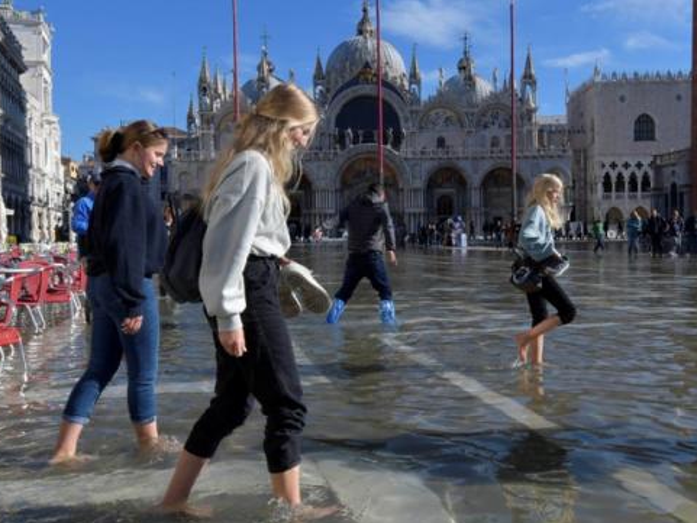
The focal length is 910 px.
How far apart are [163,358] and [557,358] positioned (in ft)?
10.7

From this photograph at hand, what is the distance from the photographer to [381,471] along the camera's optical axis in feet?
13.5

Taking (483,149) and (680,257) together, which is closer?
(680,257)

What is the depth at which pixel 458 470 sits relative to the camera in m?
4.10

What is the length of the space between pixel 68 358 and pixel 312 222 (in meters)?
66.4

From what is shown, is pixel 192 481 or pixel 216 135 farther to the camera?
pixel 216 135

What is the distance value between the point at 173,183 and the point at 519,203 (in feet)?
96.2

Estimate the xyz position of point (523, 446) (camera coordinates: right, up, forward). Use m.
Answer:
(0.87, -0.91, 4.48)

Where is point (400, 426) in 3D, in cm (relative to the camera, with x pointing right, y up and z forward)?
(29, -90, 499)

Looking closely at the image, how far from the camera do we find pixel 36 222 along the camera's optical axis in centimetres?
6374

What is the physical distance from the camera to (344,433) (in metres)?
4.85

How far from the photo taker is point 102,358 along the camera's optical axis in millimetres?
4474

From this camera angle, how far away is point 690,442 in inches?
178

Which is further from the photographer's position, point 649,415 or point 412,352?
point 412,352

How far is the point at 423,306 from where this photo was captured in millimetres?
12048

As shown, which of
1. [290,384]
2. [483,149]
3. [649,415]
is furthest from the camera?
[483,149]

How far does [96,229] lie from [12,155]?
53.9m

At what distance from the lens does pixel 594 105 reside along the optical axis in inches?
2878

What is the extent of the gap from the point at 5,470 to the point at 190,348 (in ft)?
13.0

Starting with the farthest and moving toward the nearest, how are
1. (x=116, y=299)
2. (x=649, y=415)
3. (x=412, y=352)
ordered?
1. (x=412, y=352)
2. (x=649, y=415)
3. (x=116, y=299)

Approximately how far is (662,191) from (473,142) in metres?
16.8

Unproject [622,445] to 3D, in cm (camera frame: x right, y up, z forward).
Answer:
(136, -91, 449)

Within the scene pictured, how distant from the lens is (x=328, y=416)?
5272 mm
